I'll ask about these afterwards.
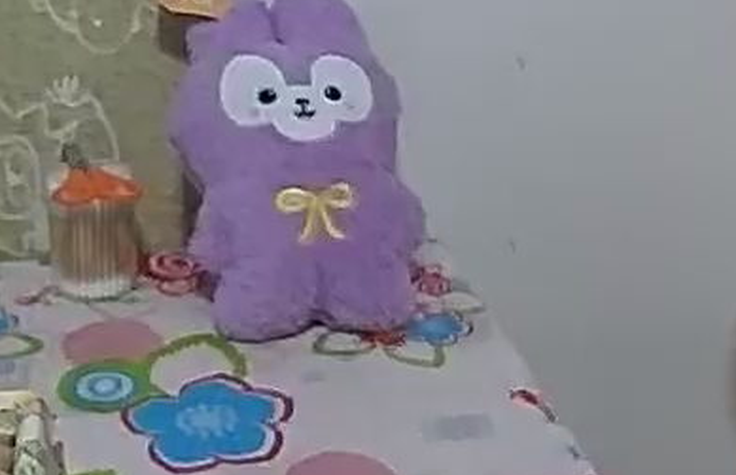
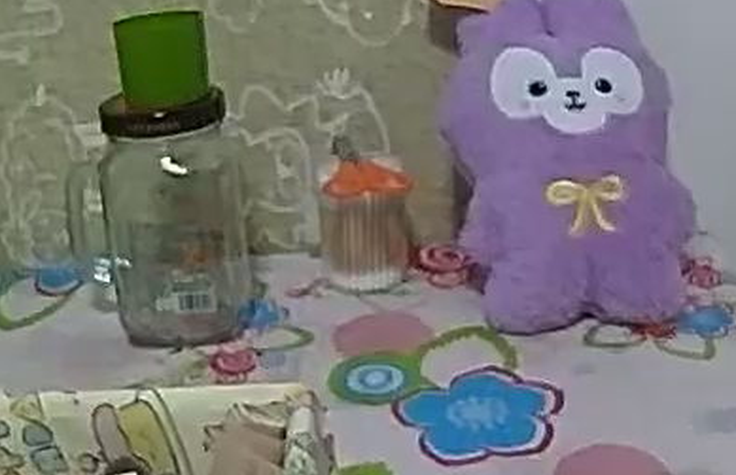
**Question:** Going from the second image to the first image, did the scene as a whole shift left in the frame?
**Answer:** Yes.

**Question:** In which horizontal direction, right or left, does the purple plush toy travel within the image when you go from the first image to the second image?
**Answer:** Right.

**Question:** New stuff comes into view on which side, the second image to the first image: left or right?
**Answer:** Right.

